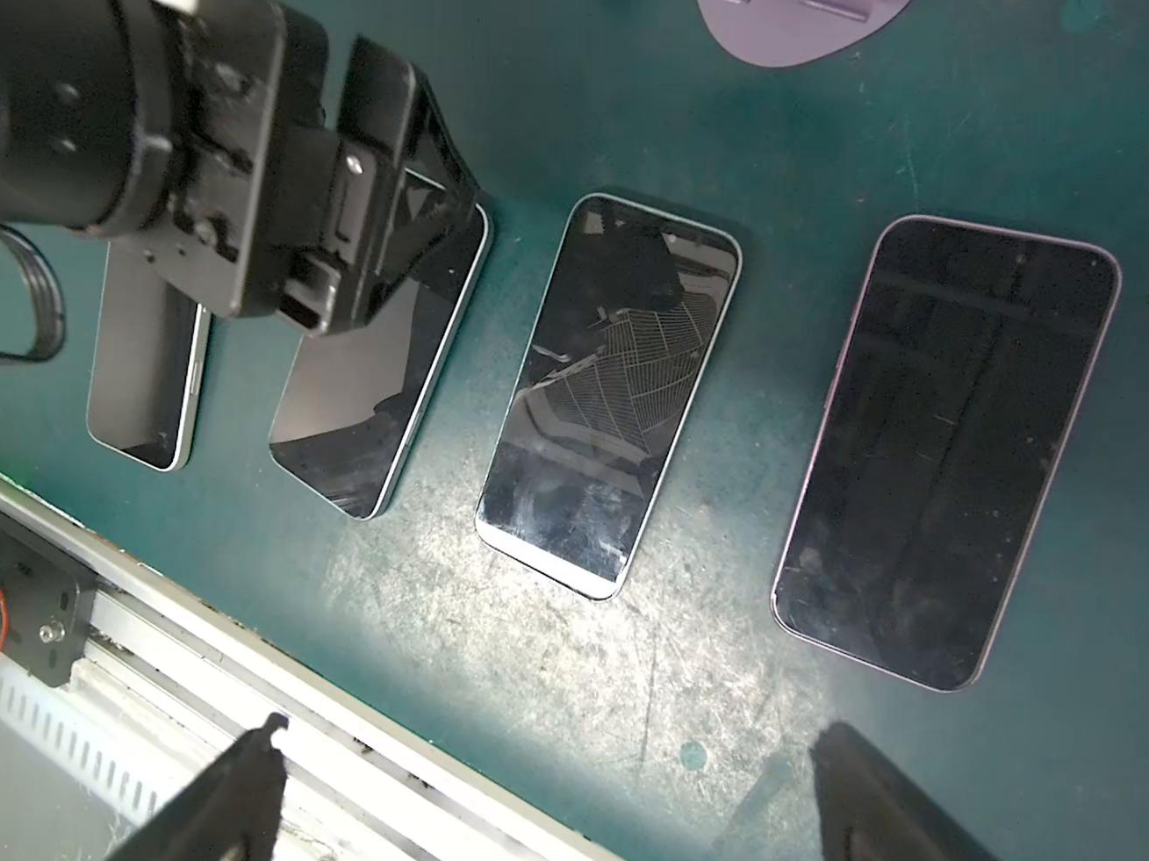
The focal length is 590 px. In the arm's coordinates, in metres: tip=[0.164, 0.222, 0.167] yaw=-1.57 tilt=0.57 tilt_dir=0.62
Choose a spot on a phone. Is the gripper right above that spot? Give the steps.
Phone: pixel (984, 312)
Where the gripper would land: (674, 550)
Gap right in the image ≈ 0.103 m
Gap up in the image ≈ 0.084 m
Image right, in the arm's axes = (cos(yaw), sin(yaw)) = (cos(-1.57), sin(-1.57)) = (0.001, -1.000)
Image up, in the arm's axes = (-sin(yaw), cos(yaw)) = (1.000, 0.001)
Move = gap right × image right + gap up × image up = 0.103 × (0.001, -1.000) + 0.084 × (1.000, 0.001) = (0.084, -0.103) m
Goal = tip + move = (0.164, 0.222) + (0.084, -0.103) = (0.248, 0.119) m
Distance to move = √(0.084² + (-0.103)²) = 0.133 m
Lined up (within 0.02 m)? 0.133 ≥ 0.02, so no
